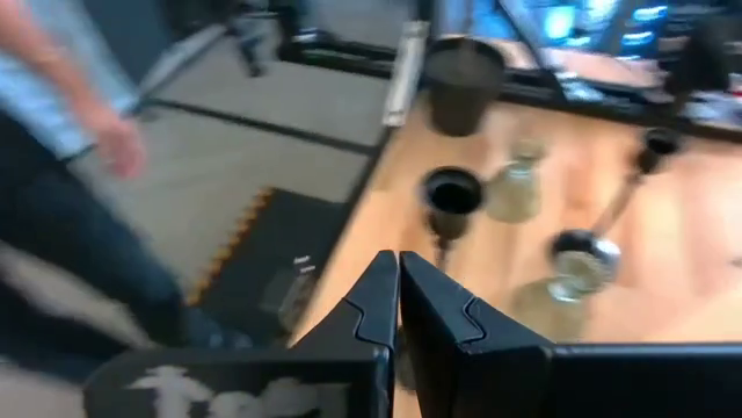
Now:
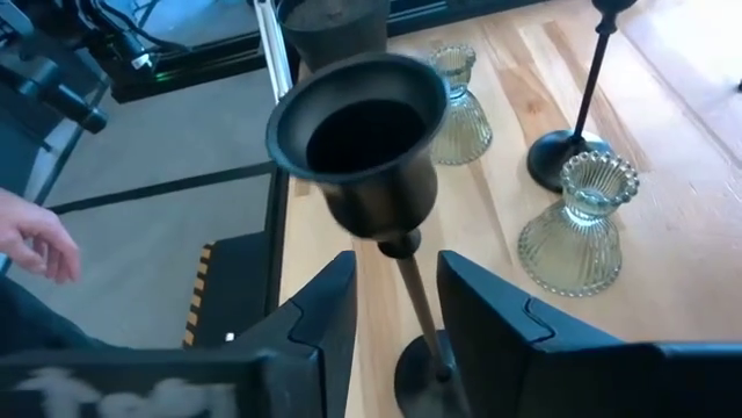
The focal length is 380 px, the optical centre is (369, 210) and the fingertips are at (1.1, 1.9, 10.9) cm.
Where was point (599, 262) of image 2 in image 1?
[565, 330]
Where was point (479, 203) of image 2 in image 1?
[501, 254]
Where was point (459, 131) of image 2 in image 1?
[512, 198]
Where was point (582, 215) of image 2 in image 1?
[560, 291]
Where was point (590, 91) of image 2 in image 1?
[618, 214]
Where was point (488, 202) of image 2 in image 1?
[508, 256]
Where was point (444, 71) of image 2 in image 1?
[519, 154]
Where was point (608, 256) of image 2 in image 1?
[572, 327]
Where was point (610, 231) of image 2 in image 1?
[579, 312]
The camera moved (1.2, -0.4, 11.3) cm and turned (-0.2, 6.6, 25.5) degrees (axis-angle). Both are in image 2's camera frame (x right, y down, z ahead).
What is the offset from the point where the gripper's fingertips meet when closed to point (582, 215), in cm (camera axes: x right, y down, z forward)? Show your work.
Same point in image 1: (560, 291)
Lens distortion: small
With the camera's turn undone = (560, 291) rotated by (0.2, -6.6, -25.5) degrees = (524, 209)
Disparity in x = 524 − 582 = -58 px
Pixels from centre = 524 − 369 = 155 px
Depth = (focal length × move right − pixels from centre × move ahead) ÷ disparity = (380 × 1.2 − 155 × 11.3) ÷ (-58) = (456 − 1751.5) ÷ (-58) = -1295.5 ÷ (-58) = 22.3 cm
Right of the camera ≈ 12.7 cm
Down from the camera ≈ 0.3 cm
From the fingertips = (right, down, depth) − fingertips = (12.7, 0.3, 22.3) − (1.1, 1.9, 10.9) = (11.6, -1.6, 11.4) cm
If I closed now, would that point be between the fingertips? no
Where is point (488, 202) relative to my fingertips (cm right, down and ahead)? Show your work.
Same point in image 1: (508, 256)
Lens distortion: small
With the camera's turn undone = (508, 256) rotated by (0.2, -6.6, -25.5) degrees = (467, 200)
Disparity in x = 467 − 488 = -21 px
Pixels from centre = 467 − 369 = 98 px
Depth = (focal length × move right − pixels from centre × move ahead) ÷ disparity = (380 × 1.2 − 98 × 11.3) ÷ (-21) = (456 − 1107.4) ÷ (-21) = -651.4 ÷ (-21) = 31.0 cm
Right of the camera = (x − centre x) × depth ÷ focal length = (488 − 369) × 31.0 ÷ 380 = 9.7 cm
Down from the camera = (y − centre y) × depth ÷ focal length = (202 − 210) × 31.0 ÷ 380 = -0.7 cm
From the fingertips = (right, down, depth) − fingertips = (9.7, -0.7, 31.0) − (1.1, 1.9, 10.9) = (8.6, -2.6, 20.1) cm
If I closed now, would that point be between the fingertips? no
